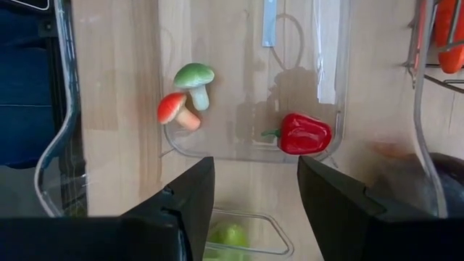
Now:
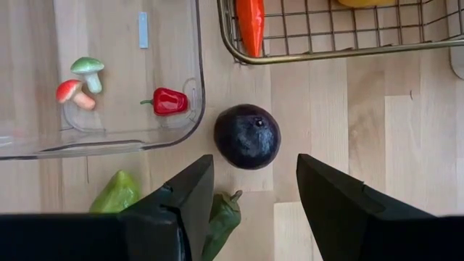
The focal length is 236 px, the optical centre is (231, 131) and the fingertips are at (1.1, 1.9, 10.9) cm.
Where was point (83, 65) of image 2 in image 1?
[189, 77]
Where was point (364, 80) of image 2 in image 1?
out of view
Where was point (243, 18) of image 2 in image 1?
out of view
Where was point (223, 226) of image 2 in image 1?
out of view
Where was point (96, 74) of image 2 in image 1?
[204, 86]
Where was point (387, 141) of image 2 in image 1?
out of view
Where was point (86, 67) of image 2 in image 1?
[193, 79]
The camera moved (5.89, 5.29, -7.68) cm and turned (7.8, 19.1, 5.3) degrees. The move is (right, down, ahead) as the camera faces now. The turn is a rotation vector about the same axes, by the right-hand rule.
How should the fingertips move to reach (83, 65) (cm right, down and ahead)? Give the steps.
Match in image 1: (189, 77)
Lens distortion: small
With the camera's turn undone = (189, 77) rotated by (-7.8, -19.1, -5.3) degrees = (97, 114)
Parallax in y = 114 - 65 = 49 px
Pixels from centre = 114 - 131 = -17 px
Depth = (focal length * move down - pixels from centre * move ahead) / parallax = (236 * 5.29 - (-17) * (-7.68)) / 49 = (1248.44 - 130.56) / 49 = 1117.88 / 49 = 22.8 cm
Right of the camera ≈ -14.4 cm
Down from the camera ≈ -6.5 cm
From the fingertips = (right, down, depth) - fingertips = (-14.4, -6.5, 22.8) - (1.1, 1.9, 10.9) = (-15.5, -8.4, 11.9) cm
Would closing now pinch that exact spot? no
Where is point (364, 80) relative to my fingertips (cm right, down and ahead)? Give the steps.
Match in image 1: out of view, so can't triangulate
Estimated depth ≈ 28.4 cm
Right of the camera ≈ 16.2 cm
Down from the camera ≈ -6.2 cm
From the fingertips = (right, down, depth) - fingertips = (16.2, -6.2, 28.4) - (1.1, 1.9, 10.9) = (15.1, -8.1, 17.5) cm
Would closing now pinch that exact spot? no
